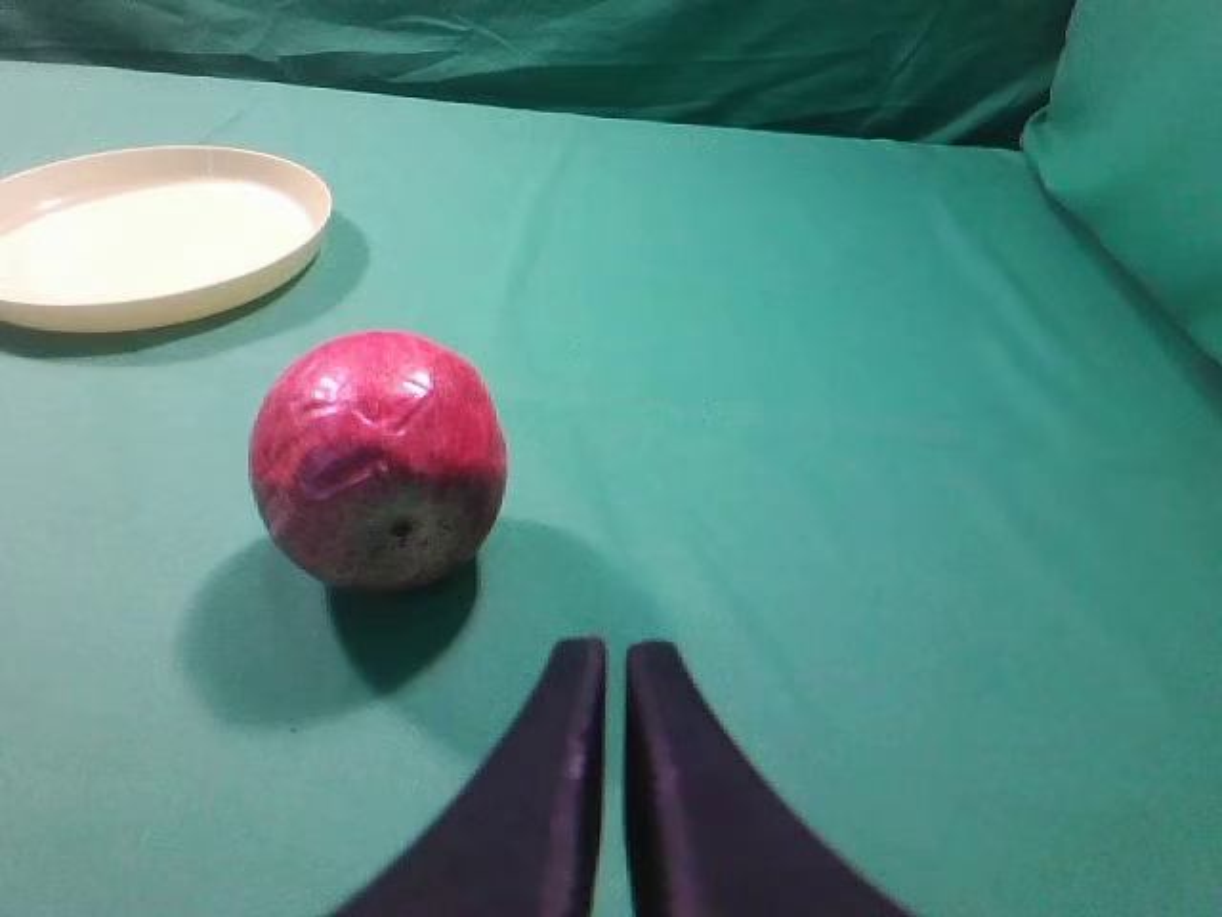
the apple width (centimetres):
7.4
